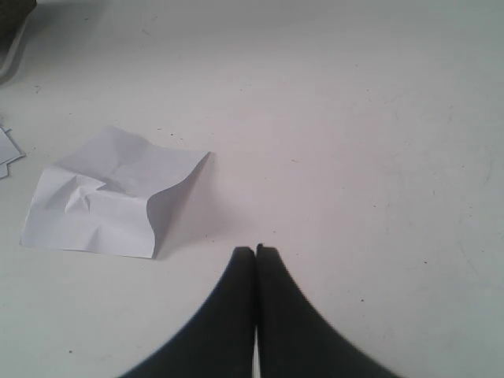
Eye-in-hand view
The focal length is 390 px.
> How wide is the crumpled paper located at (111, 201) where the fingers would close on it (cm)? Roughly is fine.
roughly 11 cm
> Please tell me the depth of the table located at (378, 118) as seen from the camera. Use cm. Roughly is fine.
roughly 38 cm
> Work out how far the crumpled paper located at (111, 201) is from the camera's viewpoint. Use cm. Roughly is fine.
roughly 28 cm
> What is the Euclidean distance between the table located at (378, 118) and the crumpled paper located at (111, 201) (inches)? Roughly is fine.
roughly 10 in
